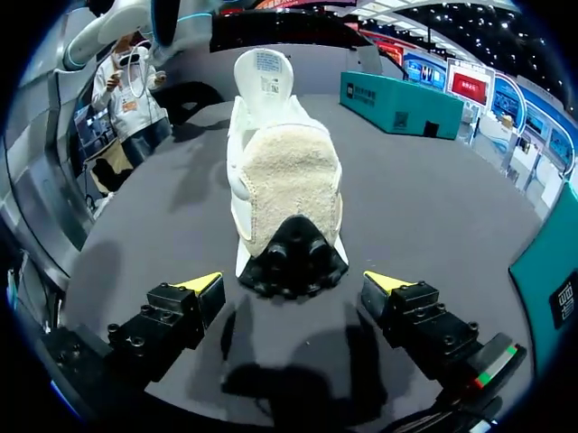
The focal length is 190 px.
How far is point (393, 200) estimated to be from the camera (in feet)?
0.723

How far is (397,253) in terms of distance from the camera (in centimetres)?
16.3

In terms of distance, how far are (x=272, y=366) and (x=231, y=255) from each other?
107mm

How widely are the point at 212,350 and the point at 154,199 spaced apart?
0.240 m

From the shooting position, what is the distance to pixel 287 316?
0.128 meters

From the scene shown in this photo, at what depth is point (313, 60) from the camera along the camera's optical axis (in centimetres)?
194.2

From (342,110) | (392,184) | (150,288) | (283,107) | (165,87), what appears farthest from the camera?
(165,87)

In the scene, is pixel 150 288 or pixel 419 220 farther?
pixel 419 220

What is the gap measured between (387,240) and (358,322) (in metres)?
0.090

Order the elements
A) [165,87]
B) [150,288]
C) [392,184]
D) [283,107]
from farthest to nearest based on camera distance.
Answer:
[165,87] → [392,184] → [283,107] → [150,288]

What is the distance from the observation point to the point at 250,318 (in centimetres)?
12.6

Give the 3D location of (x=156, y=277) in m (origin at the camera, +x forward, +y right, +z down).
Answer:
(0.147, -0.137, 0.070)

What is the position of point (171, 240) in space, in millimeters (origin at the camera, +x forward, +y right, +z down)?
(184, -139, 38)

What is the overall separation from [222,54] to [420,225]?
269.4 cm

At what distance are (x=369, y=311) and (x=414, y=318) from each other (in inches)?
1.76

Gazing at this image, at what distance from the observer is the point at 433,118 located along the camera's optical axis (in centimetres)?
37.4

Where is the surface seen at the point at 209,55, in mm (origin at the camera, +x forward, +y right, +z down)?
(1687, -1059, -1934)

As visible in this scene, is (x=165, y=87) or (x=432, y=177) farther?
(x=165, y=87)

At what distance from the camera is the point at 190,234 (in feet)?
0.628

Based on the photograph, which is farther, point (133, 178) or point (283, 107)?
point (133, 178)

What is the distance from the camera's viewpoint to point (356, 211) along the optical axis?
0.684 feet

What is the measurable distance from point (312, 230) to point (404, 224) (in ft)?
0.483

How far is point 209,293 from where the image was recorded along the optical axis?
0.087m
